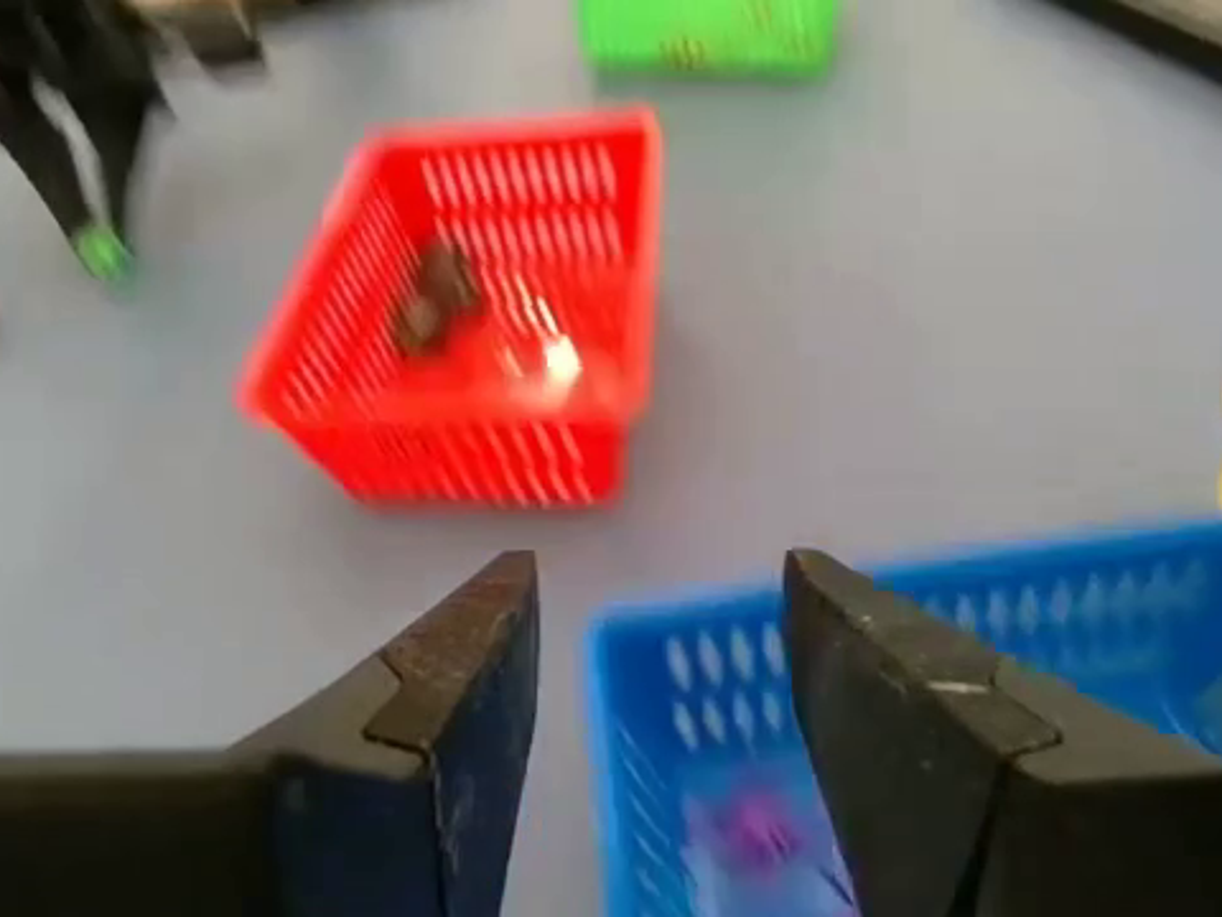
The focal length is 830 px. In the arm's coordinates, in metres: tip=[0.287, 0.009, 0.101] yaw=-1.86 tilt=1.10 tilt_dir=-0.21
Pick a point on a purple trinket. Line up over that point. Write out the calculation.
Purple trinket: pixel (749, 824)
Going straight down, the gripper lands at: (694, 857)
Gap right in the picture ~ 0.014 m
Gap up in the picture ~ 0.007 m
Picture right, in the arm's axes = (cos(yaw), sin(yaw)) = (cos(-1.86), sin(-1.86)) = (-0.285, -0.958)
Picture up, in the arm's axes = (-sin(yaw), cos(yaw)) = (0.958, -0.285)
Move = gap right * picture right + gap up * picture up = 0.014 * (-0.285, -0.958) + 0.007 * (0.958, -0.285) = (0.003, -0.015) m
New position = tip + move = (0.287, 0.009) + (0.003, -0.015) = (0.290, -0.006) m
Length of the move = sqrt(0.003**2 + (-0.015)**2) = 0.015 m
Lined up before the move (within 0.02 m)? 0.015 < 0.02, so yes
